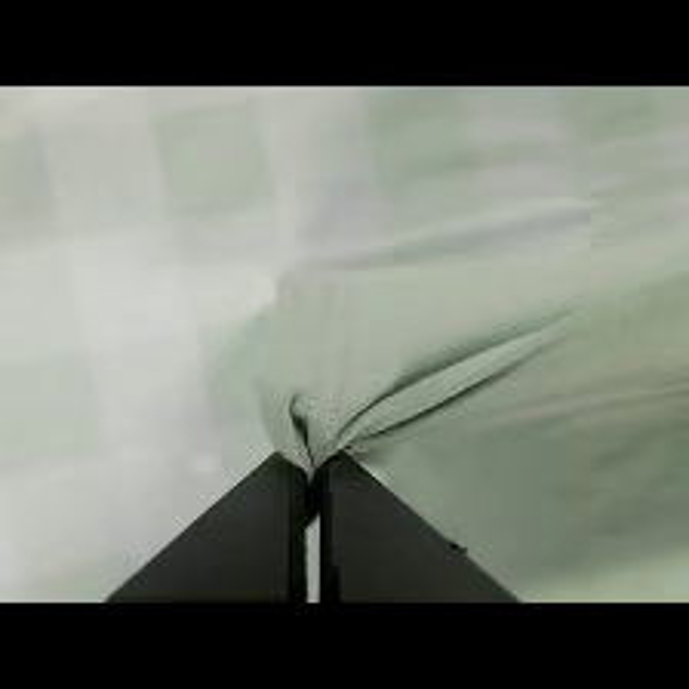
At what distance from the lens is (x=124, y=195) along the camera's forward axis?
27.2 centimetres

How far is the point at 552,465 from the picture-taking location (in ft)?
0.951

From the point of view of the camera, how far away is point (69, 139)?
26.9cm

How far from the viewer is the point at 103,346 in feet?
0.900

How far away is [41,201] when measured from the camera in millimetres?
269

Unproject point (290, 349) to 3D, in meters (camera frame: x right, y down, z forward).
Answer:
(-0.011, -0.003, 0.281)

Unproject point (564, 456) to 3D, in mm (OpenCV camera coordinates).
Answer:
(96, 39, 290)

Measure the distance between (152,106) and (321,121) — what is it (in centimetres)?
6.2

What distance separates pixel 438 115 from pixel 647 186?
88mm

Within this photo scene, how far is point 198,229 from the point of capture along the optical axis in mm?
275

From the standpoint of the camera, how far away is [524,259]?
0.944 ft

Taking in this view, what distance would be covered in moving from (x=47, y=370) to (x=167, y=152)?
9.2 cm

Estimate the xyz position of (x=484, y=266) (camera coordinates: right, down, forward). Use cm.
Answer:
(6.4, -3.5, 28.7)

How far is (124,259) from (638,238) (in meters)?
0.200

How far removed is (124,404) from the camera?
27.6 centimetres

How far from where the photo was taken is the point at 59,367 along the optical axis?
27.3 cm

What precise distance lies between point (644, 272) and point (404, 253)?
0.314ft
